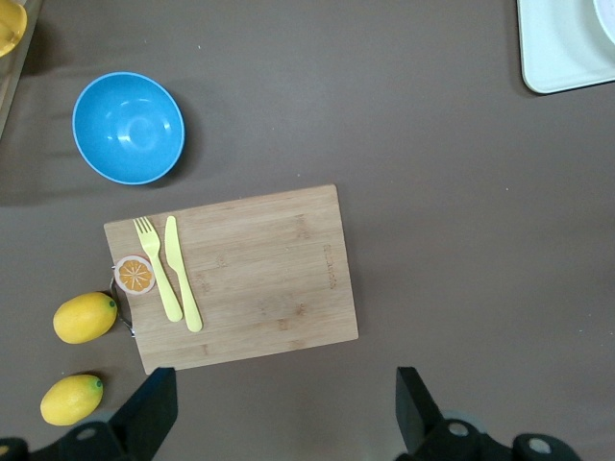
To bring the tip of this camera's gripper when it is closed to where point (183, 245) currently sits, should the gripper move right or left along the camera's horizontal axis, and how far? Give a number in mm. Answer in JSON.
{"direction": "left", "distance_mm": 170}

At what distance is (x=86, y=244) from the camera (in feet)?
1.742

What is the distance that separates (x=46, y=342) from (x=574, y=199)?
822mm

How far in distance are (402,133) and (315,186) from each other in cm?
14.3

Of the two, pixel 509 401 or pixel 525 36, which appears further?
pixel 509 401

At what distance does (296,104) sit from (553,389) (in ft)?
2.030

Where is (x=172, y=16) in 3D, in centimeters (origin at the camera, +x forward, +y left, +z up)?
(48.0, 18.0, 28.4)

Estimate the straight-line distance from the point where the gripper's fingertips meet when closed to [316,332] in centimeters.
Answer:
40.6

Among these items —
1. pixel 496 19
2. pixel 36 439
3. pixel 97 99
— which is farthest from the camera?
pixel 36 439

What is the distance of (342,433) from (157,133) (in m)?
0.543

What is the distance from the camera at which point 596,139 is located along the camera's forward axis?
539 mm

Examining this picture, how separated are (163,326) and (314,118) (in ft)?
1.216

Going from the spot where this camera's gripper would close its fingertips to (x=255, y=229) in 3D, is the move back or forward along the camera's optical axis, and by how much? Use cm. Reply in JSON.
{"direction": "forward", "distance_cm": 36.2}

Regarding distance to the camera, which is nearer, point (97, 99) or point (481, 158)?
point (97, 99)

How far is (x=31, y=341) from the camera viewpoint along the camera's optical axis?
0.554 m

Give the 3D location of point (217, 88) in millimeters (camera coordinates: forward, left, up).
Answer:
(500, 125, 197)

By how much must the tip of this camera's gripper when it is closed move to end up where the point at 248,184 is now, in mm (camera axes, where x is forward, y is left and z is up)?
(363, 78, 133)

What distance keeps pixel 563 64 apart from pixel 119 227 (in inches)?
25.90

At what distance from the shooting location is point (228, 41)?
490 millimetres

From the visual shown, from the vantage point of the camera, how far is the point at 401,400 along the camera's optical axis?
14.2cm

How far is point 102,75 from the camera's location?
0.490 m

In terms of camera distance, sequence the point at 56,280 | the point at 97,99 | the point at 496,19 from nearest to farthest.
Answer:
1. the point at 97,99
2. the point at 496,19
3. the point at 56,280

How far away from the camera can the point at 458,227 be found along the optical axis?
554 mm

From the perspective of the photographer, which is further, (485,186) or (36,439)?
(36,439)

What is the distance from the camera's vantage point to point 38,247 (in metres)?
0.528

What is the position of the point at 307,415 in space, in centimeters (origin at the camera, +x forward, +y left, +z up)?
(60.1, 0.4, -29.3)

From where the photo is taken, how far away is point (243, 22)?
0.486 metres
